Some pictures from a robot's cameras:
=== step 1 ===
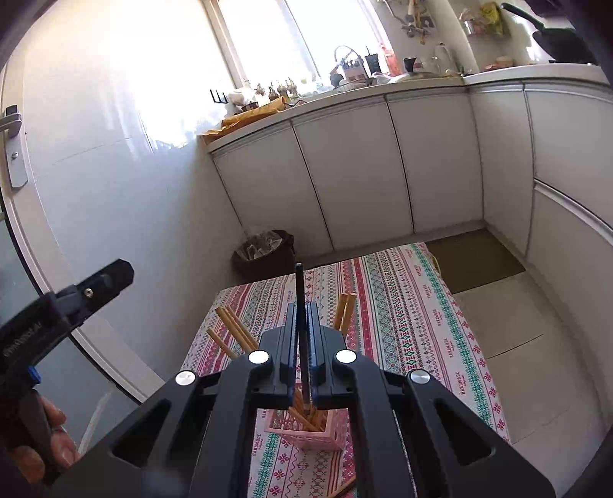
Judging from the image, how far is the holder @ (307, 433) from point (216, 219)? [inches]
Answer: About 35.3 inches
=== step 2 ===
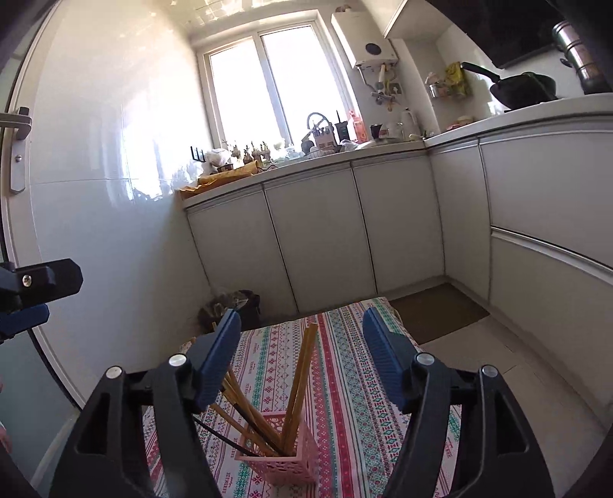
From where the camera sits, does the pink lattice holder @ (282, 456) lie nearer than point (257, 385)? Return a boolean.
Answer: True
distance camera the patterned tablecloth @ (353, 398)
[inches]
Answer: About 13.4 inches
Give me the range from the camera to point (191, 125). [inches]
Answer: About 48.2 inches
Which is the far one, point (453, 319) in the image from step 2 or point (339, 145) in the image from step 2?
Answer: Point (339, 145) in the image from step 2
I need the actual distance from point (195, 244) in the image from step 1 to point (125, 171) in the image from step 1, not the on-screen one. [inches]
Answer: About 14.6 inches
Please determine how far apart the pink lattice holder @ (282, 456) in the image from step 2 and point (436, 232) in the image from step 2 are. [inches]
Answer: About 44.9 inches
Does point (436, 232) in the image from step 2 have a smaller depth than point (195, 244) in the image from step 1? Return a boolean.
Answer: False
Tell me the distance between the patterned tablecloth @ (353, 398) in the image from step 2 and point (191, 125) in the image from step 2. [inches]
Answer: About 62.7 inches
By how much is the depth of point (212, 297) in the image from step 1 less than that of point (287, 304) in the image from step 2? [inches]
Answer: 13.0 inches
